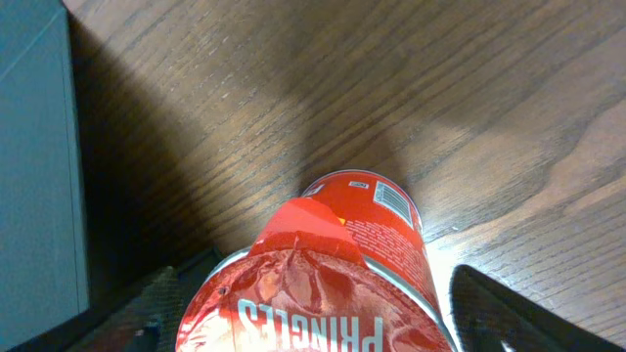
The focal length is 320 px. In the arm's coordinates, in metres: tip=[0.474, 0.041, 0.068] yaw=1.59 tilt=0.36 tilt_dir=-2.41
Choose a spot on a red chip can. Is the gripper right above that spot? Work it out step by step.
Red chip can: at (325, 289)
Going straight down, the gripper lands at: (309, 290)
Offset right in the image ≈ 0.010 m
Offset up in the image ≈ 0.014 m
Image right, in the arm's axes = (cos(yaw), sin(yaw)) = (cos(1.59), sin(1.59)) = (-0.019, 1.000)
Image up, in the arm's axes = (-sin(yaw), cos(yaw)) = (-1.000, -0.019)
Move = offset right × image right + offset up × image up = 0.010 × (-0.019, 1.000) + 0.014 × (-1.000, -0.019) = (-0.014, 0.010) m
Goal = tip + move = (0.474, 0.041) + (-0.014, 0.010) = (0.460, 0.051) m
Length of the move = √((-0.014)² + 0.010²) = 0.017 m
Lined up (within 0.02 m)? 0.017 < 0.02, so yes
